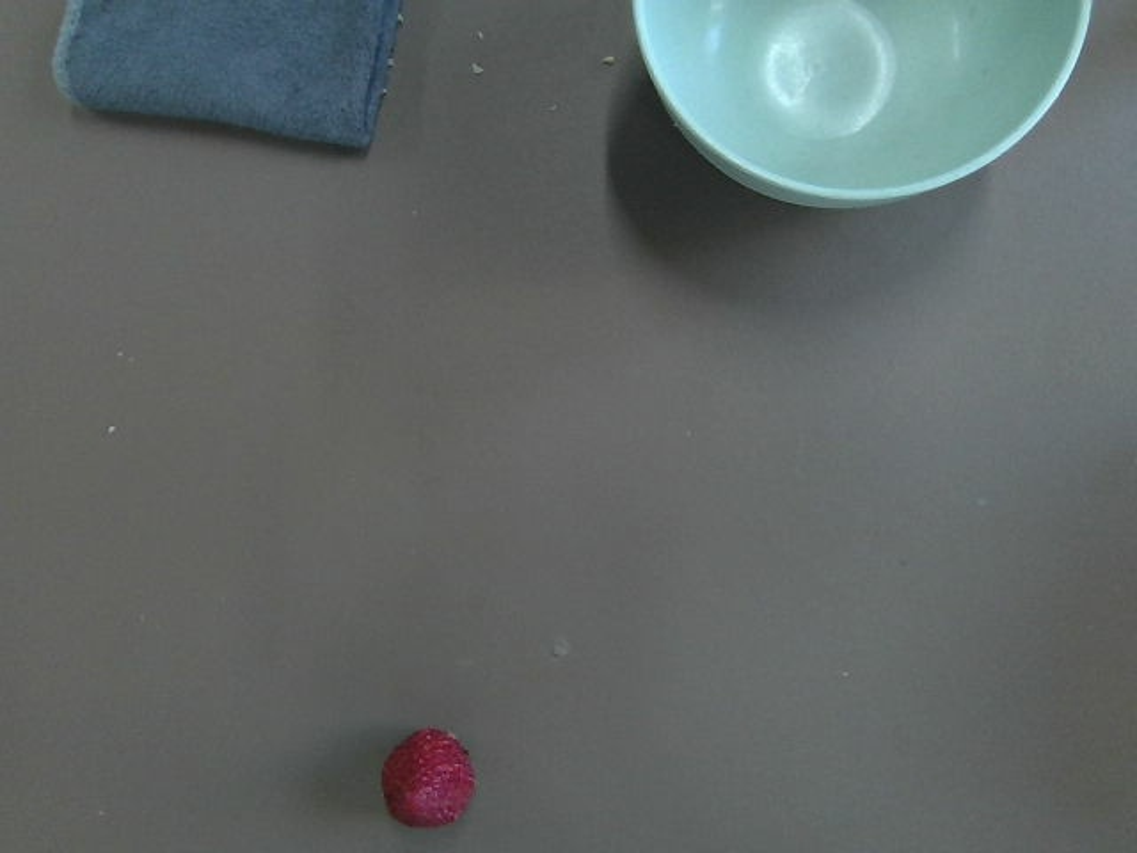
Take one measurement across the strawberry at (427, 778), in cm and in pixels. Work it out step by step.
Physical span: about 3.0 cm
Opposite edges: (382, 778), (473, 778)
Span in pixels = 473 - 382 = 91 px
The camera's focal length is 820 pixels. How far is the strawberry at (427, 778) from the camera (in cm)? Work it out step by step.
Distance from the camera = focal length * physical span / span in pixels = 820 * 3.0 / 91 = 27.0 cm
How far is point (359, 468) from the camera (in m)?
0.31
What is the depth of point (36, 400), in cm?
31.8
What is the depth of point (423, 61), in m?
0.31
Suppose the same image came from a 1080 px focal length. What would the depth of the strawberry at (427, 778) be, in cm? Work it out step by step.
Distance from the camera = focal length * physical span / span in pixels = 1080 * 3.0 / 91 = 35.6 cm
